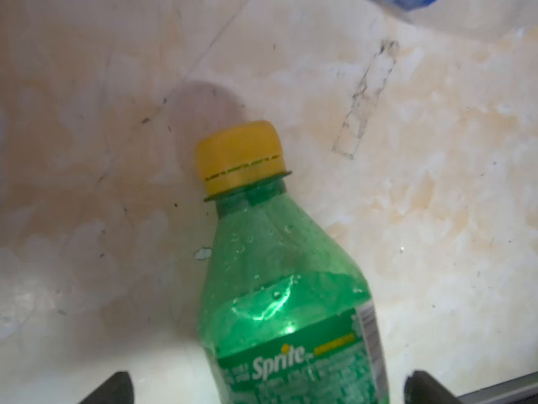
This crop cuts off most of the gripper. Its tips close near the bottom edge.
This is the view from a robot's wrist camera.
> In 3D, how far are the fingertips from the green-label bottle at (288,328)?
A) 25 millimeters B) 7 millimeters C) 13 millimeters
A) 25 millimeters
